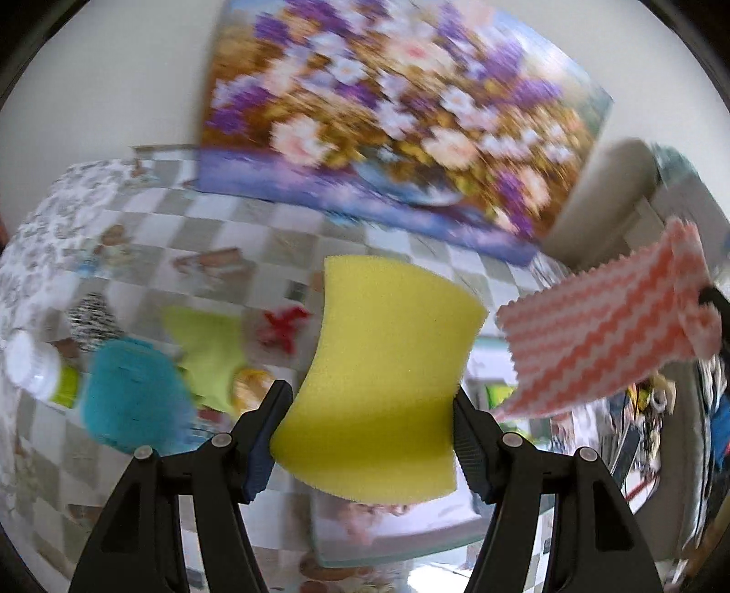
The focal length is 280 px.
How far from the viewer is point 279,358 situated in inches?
10.82

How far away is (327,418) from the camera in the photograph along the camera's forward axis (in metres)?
0.086

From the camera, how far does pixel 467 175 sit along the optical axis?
35.4 cm

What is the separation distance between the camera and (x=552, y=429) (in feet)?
1.042

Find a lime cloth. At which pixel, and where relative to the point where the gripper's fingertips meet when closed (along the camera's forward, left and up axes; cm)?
(205, 346), offset (11.8, 15.9, 0.1)

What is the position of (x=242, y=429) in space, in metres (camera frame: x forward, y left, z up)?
(0.078, 0.039, -0.037)

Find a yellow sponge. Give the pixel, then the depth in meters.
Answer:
(383, 365), 0.096 meters

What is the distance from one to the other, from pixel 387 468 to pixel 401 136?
0.372 m

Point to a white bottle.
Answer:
[32,370]

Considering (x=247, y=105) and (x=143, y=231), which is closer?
(x=247, y=105)

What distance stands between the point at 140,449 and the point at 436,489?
0.338 ft

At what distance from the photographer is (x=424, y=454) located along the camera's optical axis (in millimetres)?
89

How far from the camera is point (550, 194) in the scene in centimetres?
36.1

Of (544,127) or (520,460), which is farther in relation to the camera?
(544,127)

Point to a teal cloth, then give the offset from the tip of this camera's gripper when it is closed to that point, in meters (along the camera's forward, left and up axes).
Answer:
(132, 392), offset (0.010, 0.162, -0.021)

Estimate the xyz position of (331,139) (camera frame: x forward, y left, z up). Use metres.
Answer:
(0.318, 0.043, 0.230)

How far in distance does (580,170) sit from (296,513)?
24.24 inches

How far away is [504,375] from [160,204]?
0.563 m

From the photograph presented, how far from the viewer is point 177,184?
351 mm

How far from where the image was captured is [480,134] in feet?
1.007
